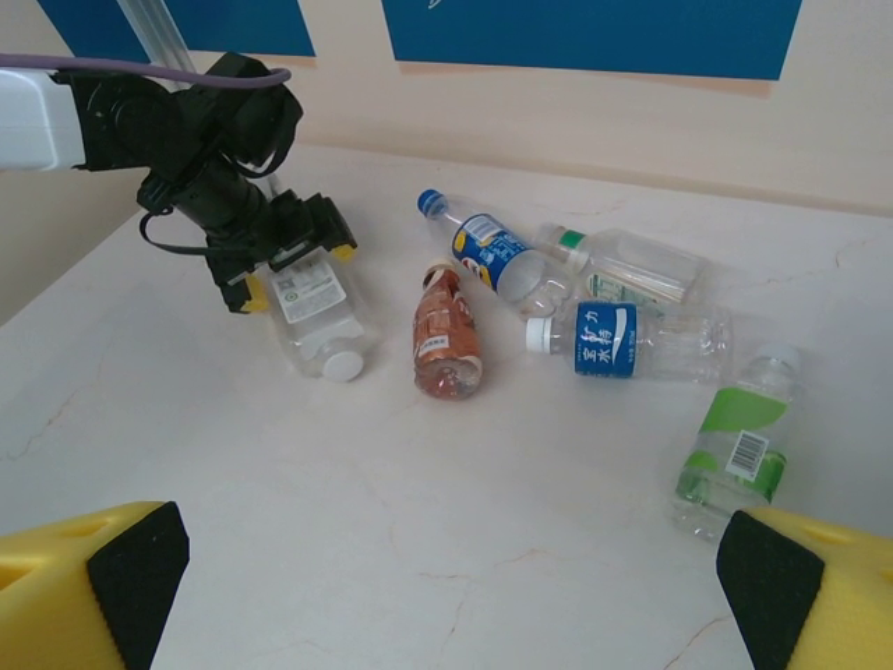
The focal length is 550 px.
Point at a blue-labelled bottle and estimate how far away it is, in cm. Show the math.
Position in the image: (621, 341)
Endpoints: (527, 335), (730, 345)
Size in the image = √((730 − 527)² + (345 − 335)²) = 203 px
Actual size ≈ 15.5 cm
Distance = focal length × actual size / size in the image = 550 × 15.5 / 203 = 42.0 cm
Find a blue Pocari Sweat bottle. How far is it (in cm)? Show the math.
Position in the image: (525, 278)
Endpoints: (473, 272), (508, 231)
Size in the image = √((508 − 473)² + (272 − 231)²) = 54 px
Actual size ≈ 5.2 cm
Distance = focal length × actual size / size in the image = 550 × 5.2 / 54 = 53.0 cm
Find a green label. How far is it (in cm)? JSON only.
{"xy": [736, 411], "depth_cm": 37.3}
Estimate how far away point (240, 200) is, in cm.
43.3
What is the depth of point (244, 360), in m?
0.561
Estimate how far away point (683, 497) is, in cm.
36.1
